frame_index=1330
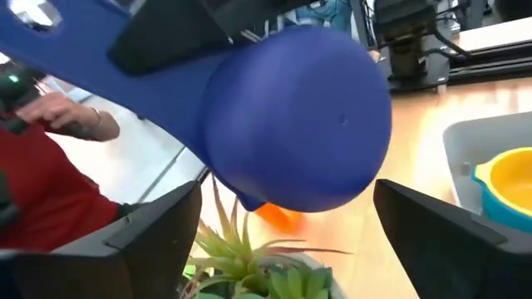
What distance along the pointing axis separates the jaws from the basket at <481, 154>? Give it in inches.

Roughly 6.9 in ahead of the tips.

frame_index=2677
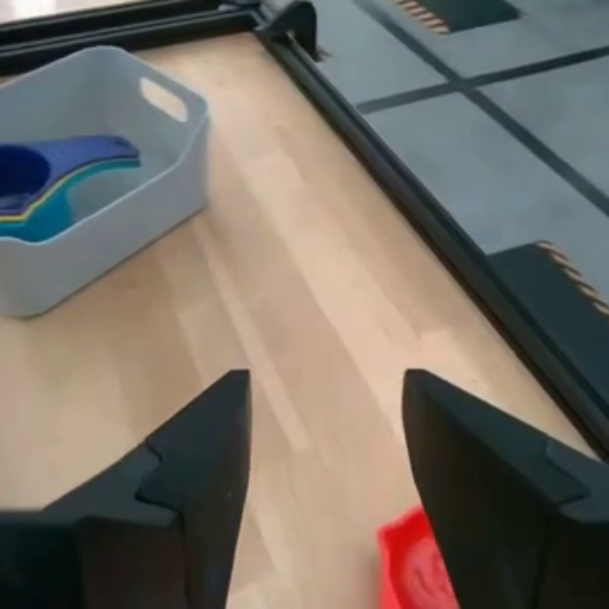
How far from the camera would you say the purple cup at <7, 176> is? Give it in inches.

Approximately 15.4 in.

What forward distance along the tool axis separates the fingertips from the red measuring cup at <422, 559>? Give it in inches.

That'd be 4.1 in.

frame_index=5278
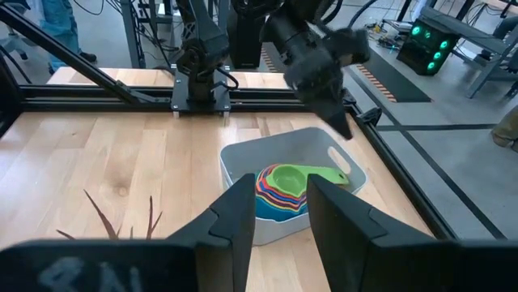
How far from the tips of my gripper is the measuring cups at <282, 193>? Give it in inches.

Around 9.7 in to the measuring cups at <282, 193>.

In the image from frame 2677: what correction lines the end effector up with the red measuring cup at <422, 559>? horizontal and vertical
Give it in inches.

Slide 2.2 in right and 5.8 in down.

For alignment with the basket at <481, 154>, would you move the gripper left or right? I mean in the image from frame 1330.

The answer is right.

